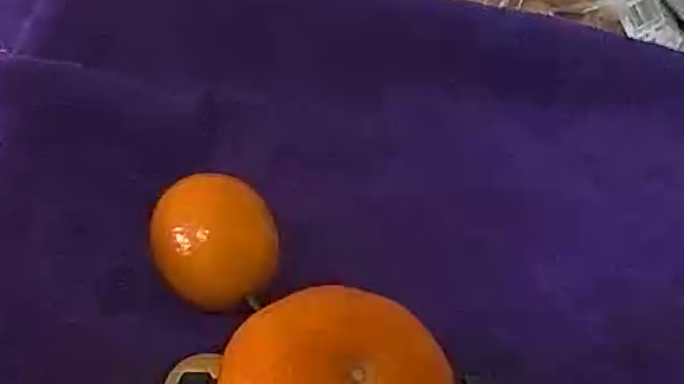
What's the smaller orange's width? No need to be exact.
Roughly 3 cm.
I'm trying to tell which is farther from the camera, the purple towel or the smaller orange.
The purple towel.
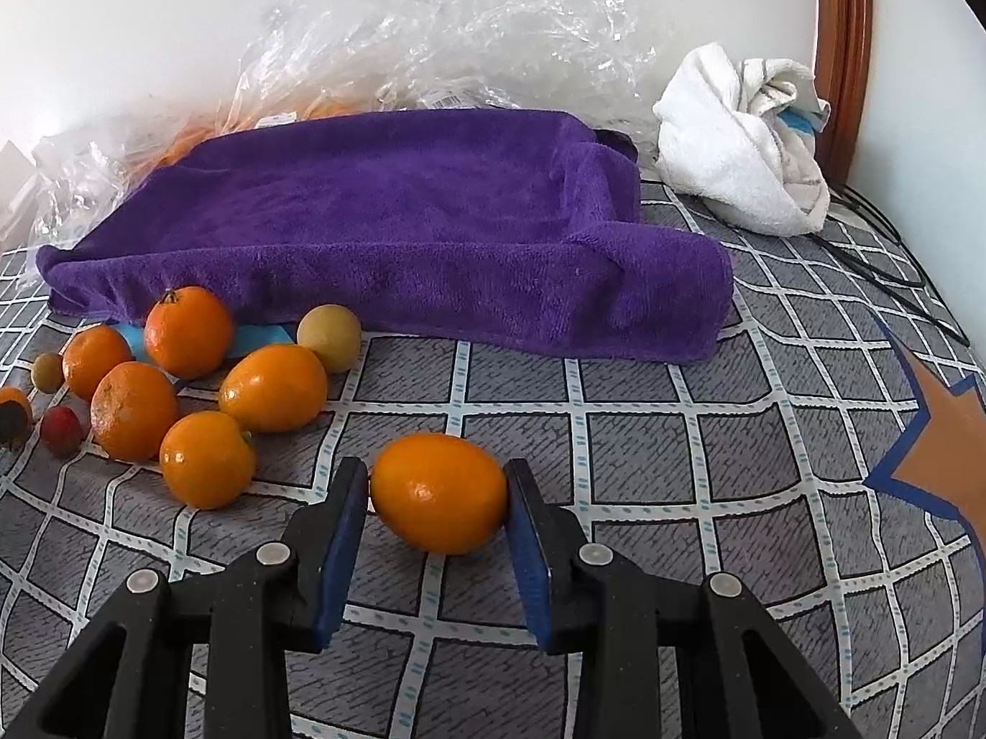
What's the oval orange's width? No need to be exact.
Roughly 3 cm.
